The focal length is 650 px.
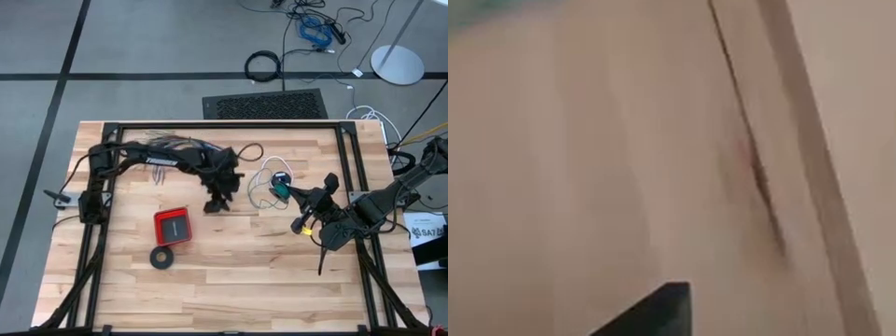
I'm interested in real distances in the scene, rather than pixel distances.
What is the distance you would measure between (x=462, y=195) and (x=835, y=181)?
8.0 cm

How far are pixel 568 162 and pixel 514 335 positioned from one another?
0.036 m

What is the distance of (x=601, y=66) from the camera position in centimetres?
14.4

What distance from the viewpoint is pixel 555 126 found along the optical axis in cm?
13.9

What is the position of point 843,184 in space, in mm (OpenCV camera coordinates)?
(40, 4, 148)

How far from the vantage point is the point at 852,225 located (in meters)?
0.146

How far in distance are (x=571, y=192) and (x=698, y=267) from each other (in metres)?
0.031

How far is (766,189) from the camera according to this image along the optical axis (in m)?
0.144

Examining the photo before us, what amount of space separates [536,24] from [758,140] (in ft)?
0.177

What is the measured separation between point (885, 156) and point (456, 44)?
98 mm

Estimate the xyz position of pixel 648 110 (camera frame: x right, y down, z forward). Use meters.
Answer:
(-0.005, -0.012, 0.143)

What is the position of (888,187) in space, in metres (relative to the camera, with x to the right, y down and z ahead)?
(0.052, 0.004, 0.150)

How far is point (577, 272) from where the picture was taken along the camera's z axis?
0.435 feet

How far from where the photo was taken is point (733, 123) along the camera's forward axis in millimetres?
146

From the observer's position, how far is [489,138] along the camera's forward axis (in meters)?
0.136

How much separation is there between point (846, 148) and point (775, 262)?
0.033 metres

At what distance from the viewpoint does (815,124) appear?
0.150m

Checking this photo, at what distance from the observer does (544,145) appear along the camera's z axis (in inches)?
5.42
